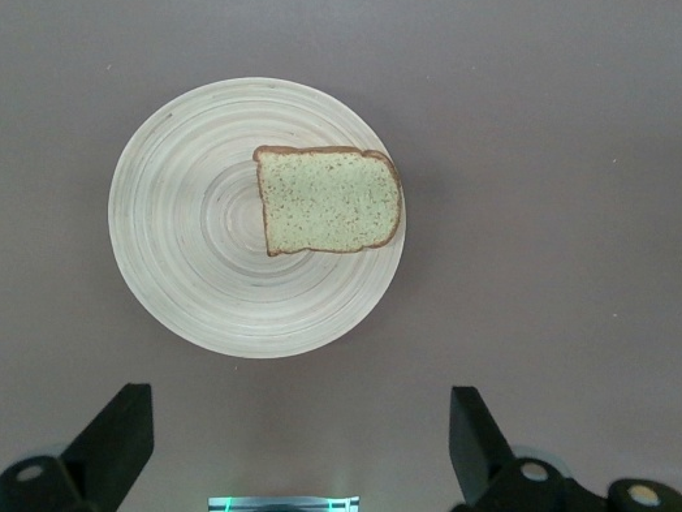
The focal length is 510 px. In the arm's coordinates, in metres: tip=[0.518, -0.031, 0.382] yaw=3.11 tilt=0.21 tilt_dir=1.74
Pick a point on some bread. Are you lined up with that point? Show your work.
Bread: at (329, 198)
Spot straight below the gripper: (309, 166)
Error right in the image ≈ 0.019 m
Error up in the image ≈ -0.033 m
Image right, in the arm's axes = (cos(yaw), sin(yaw)) = (cos(3.11), sin(3.11)) = (-1.000, 0.032)
Image up, in the arm's axes = (-sin(yaw), cos(yaw)) = (-0.032, -1.000)
Move = error right × image right + error up × image up = 0.019 × (-1.000, 0.032) + (-0.033) × (-0.032, -1.000) = (-0.018, 0.034) m
Goal = tip + move = (0.518, -0.031) + (-0.018, 0.034) = (0.500, 0.003) m
Length of the move = √((-0.018)² + 0.034²) = 0.038 m
Lined up (within 0.02 m)? 0.038 ≥ 0.02, so no
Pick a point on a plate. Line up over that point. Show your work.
Plate: at (185, 206)
Spot straight below the gripper: (309, 166)
Error right in the image ≈ -0.132 m
Error up in the image ≈ -0.044 m
Image right, in the arm's axes = (cos(yaw), sin(yaw)) = (cos(3.11), sin(3.11)) = (-1.000, 0.032)
Image up, in the arm's axes = (-sin(yaw), cos(yaw)) = (-0.032, -1.000)
Move = error right × image right + error up × image up = -0.132 × (-1.000, 0.032) + (-0.044) × (-0.032, -1.000) = (0.133, 0.040) m
Goal = tip + move = (0.518, -0.031) + (0.133, 0.040) = (0.651, 0.009) m
Length of the move = √(0.133² + 0.040²) = 0.139 m
Lined up before moving (within 0.02 m)? 0.139 ≥ 0.02, so no
